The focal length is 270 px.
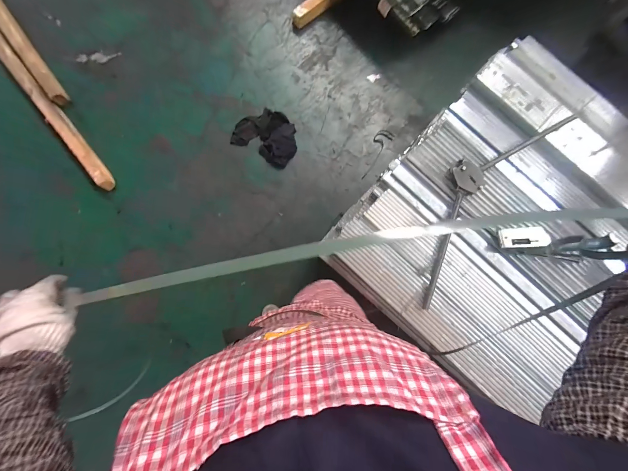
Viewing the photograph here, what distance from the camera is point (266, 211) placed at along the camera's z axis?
1.303m

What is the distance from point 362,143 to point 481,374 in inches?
43.25

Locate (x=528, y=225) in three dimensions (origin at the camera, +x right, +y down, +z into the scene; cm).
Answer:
(67.0, -3.0, 83.7)

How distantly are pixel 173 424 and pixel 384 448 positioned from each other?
152 millimetres

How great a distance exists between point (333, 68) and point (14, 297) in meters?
1.516

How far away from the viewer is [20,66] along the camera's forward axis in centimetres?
120.9

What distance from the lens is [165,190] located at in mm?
1308

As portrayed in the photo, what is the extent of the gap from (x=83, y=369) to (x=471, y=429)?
117.6 cm

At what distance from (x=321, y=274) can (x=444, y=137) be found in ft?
2.132

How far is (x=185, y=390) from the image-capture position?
0.221m

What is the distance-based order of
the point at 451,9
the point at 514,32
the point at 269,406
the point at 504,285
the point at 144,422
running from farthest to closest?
the point at 514,32, the point at 451,9, the point at 504,285, the point at 144,422, the point at 269,406

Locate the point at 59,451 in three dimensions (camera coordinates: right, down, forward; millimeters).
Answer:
(-292, 247, 307)

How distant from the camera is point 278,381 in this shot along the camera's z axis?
0.203 meters

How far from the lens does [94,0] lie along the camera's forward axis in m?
1.299

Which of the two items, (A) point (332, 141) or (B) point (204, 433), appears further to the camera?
(A) point (332, 141)

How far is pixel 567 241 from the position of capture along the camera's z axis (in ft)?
1.572

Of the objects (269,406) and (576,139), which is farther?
(576,139)

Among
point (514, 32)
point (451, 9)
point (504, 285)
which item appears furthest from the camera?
point (514, 32)

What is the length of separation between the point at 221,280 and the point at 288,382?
112.3 cm

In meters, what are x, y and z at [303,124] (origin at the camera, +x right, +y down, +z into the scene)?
(-0.052, -0.575, 1.389)

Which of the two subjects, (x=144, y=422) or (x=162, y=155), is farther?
(x=162, y=155)

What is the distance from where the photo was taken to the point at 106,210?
125.6 cm

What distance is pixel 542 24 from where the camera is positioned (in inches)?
61.64
